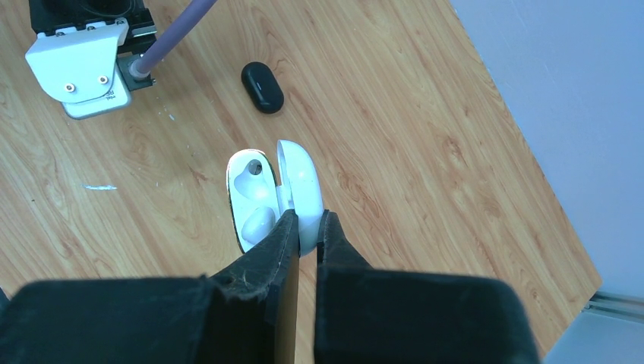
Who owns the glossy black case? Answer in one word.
Unknown
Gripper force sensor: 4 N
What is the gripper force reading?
The gripper force reading is 4 N.
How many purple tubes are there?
There is one purple tube.
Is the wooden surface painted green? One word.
No
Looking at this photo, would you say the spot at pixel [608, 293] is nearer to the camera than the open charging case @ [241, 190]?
no
